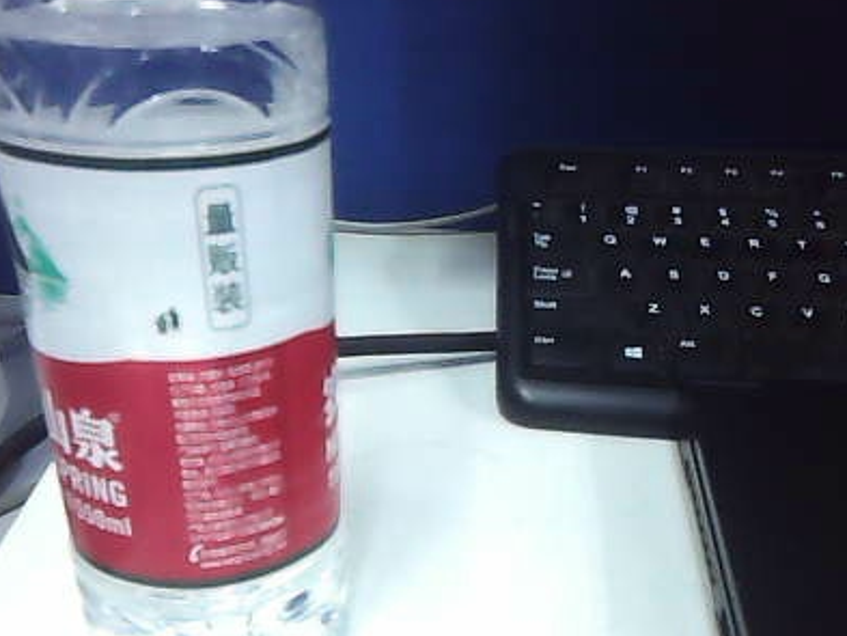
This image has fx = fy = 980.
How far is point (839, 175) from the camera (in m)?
0.41
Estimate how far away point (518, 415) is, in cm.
34.5
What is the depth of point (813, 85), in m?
0.49
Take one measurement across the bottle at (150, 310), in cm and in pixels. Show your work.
Physical span ≈ 5.8 cm
Opposite edges: (27, 315), (333, 304)
Span in the image = √((333 - 27)² + (315 - 304)²) = 306 px
